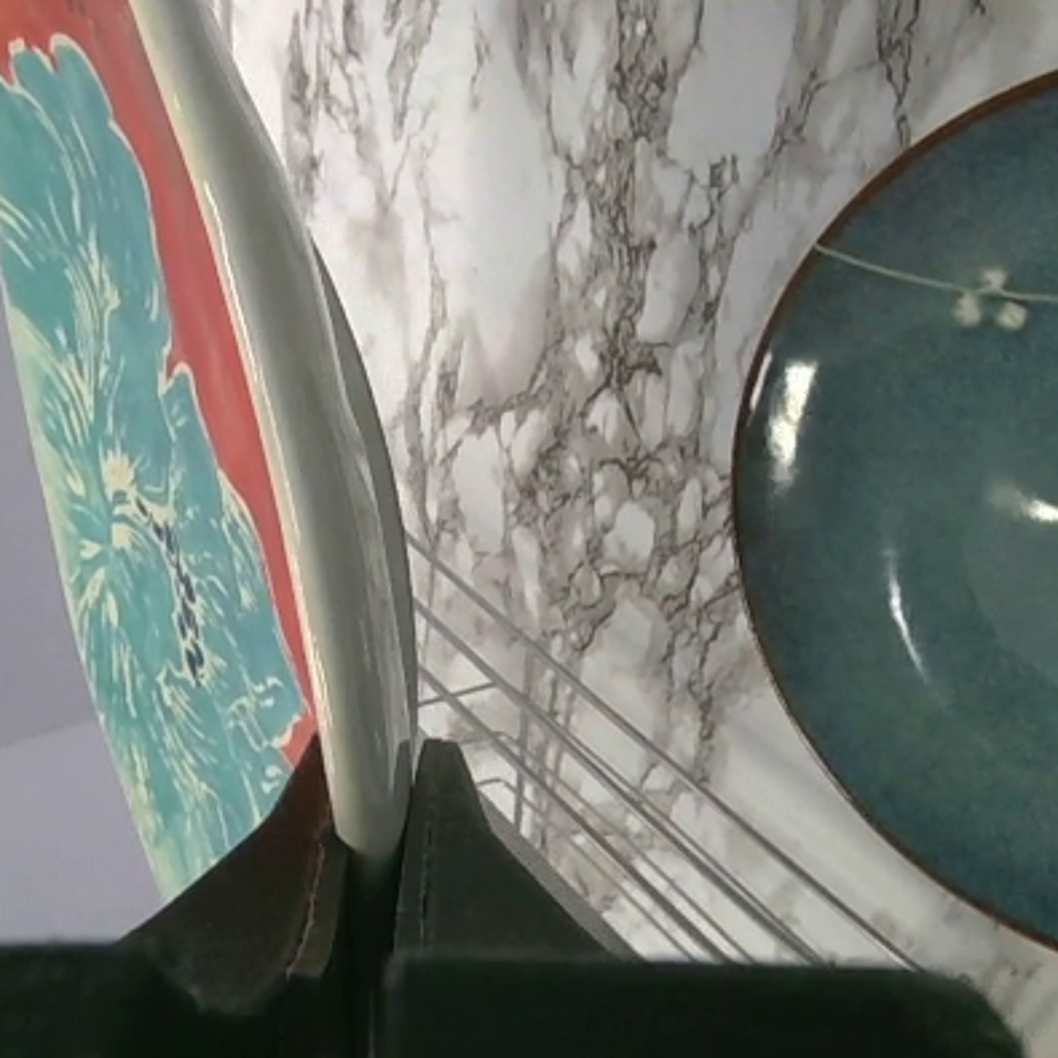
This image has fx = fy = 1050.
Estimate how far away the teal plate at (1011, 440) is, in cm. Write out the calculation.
Actual size ~ 20.7 cm
Opposite edges: (1011, 92), (1011, 922)
Size in the image = 922 - 92 = 830 px
Distance from the camera = focal length * actual size / size in the image = 1050 * 20.7 / 830 = 26.2 cm
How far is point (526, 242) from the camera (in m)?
0.41
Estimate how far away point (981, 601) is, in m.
0.28
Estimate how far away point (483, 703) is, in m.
0.53
